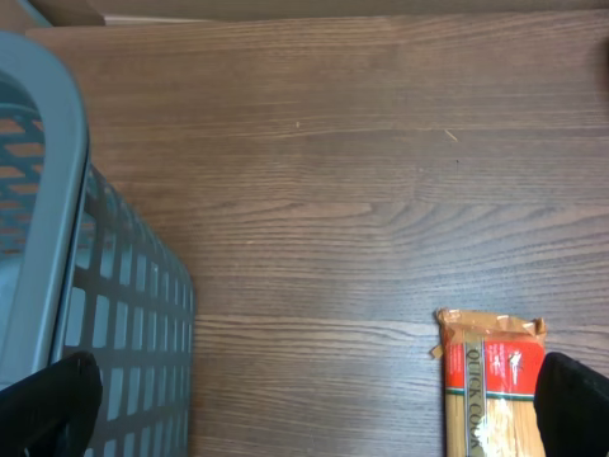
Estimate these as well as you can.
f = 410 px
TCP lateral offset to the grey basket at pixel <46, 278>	Left 0.096 m
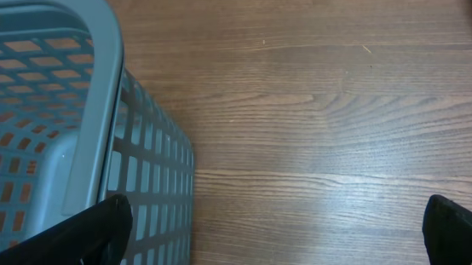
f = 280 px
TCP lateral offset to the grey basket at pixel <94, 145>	Left 0.096 m
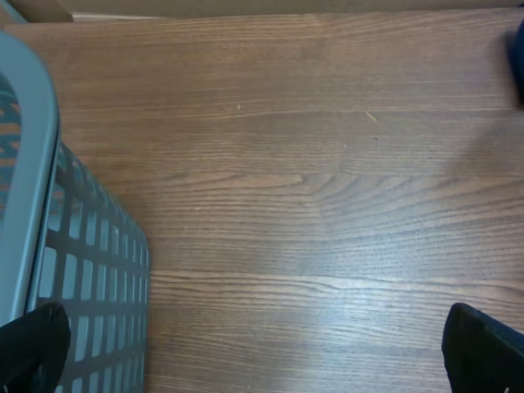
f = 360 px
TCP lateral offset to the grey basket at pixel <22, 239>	Left 0.096 m
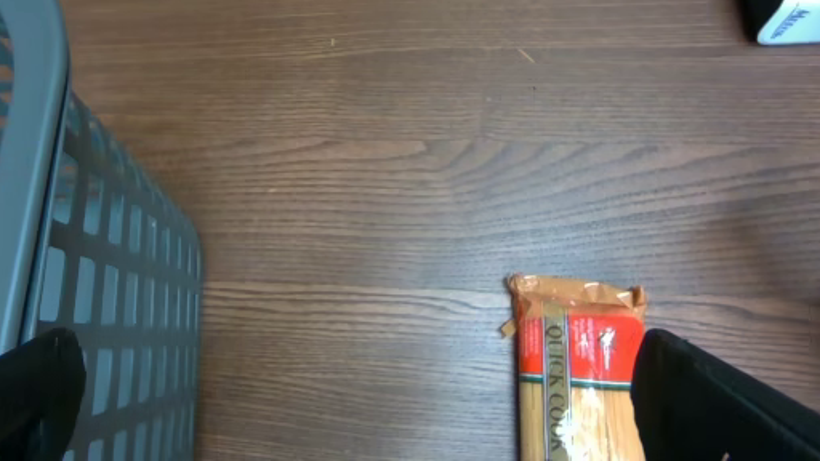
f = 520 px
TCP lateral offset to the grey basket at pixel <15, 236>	Left 0.096 m
